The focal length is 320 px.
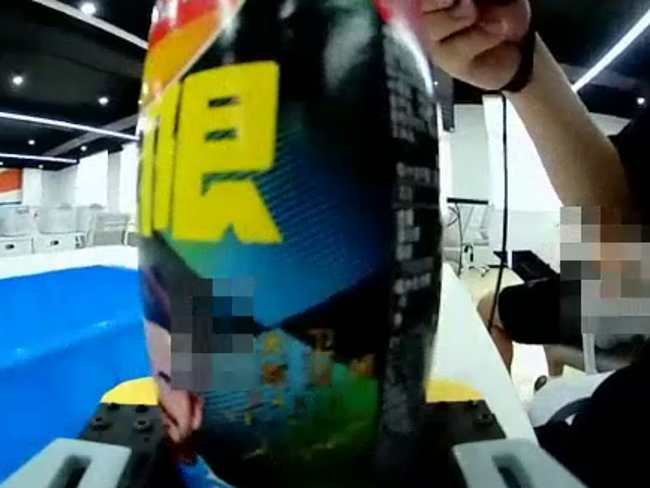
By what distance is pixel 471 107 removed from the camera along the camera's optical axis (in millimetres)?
4147

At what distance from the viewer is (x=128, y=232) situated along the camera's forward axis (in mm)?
2506

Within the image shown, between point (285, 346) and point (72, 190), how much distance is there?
21.950ft

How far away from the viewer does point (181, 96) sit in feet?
0.13

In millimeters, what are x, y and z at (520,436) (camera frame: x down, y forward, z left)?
(111, 130, -115)

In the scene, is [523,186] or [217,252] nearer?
[217,252]

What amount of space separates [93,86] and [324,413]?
194.57 inches

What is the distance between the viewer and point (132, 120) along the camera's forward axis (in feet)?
14.70

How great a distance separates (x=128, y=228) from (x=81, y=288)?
9.071 feet

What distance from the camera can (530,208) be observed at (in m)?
3.79

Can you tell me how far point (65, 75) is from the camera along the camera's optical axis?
2.59 metres

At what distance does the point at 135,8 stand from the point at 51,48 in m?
1.25

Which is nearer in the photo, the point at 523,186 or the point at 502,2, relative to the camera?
the point at 502,2

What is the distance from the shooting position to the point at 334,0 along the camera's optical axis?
0.04 meters

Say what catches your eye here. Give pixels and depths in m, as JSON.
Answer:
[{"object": "chip container", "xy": [282, 237], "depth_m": 0.043}]

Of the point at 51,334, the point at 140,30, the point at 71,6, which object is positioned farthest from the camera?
the point at 140,30

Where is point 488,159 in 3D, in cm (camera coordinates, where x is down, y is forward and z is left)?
(-119.5, 409.6, -244.7)

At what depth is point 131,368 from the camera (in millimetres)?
121
